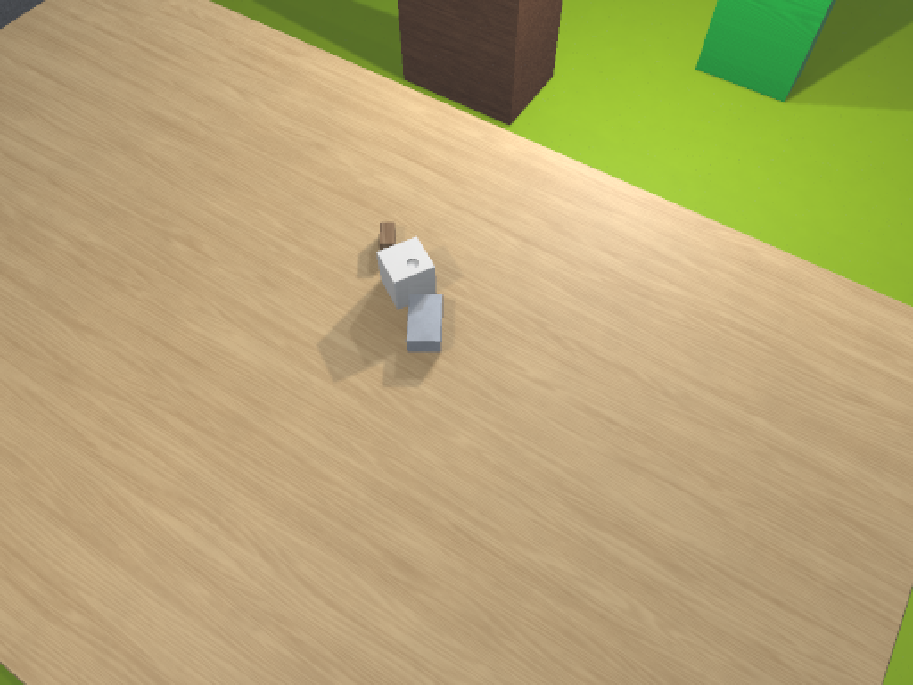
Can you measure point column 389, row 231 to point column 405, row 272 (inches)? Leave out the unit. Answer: 4.6
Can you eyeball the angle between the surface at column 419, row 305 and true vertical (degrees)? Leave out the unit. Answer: 90
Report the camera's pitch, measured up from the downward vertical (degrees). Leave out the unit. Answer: 32
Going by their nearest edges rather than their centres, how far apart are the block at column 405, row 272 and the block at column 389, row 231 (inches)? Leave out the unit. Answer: 1.2
